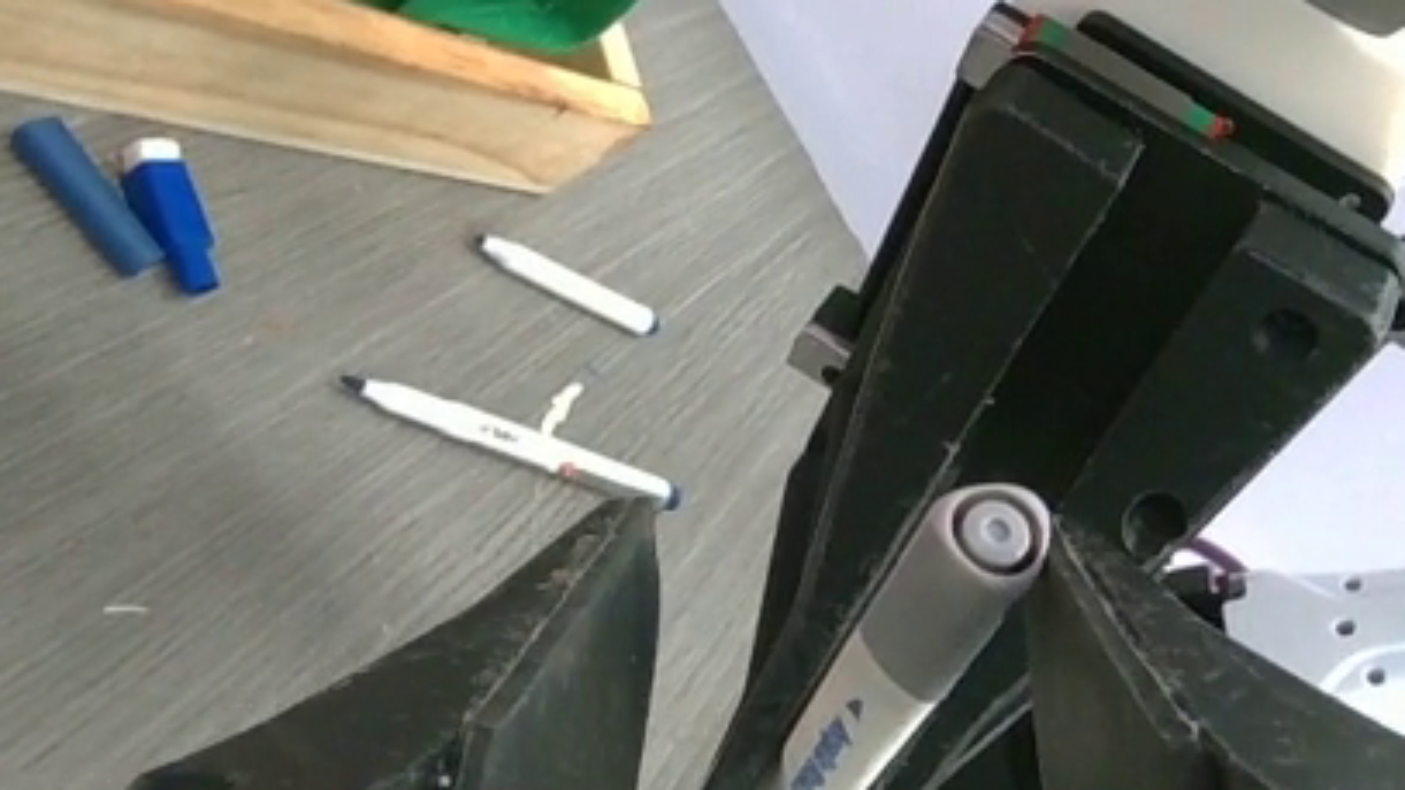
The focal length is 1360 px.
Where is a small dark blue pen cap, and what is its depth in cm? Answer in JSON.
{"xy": [46, 146], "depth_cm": 31.8}
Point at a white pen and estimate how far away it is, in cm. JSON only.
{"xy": [409, 405], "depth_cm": 38.9}
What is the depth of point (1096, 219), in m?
0.173
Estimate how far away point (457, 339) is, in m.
0.425
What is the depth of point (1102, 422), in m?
0.191
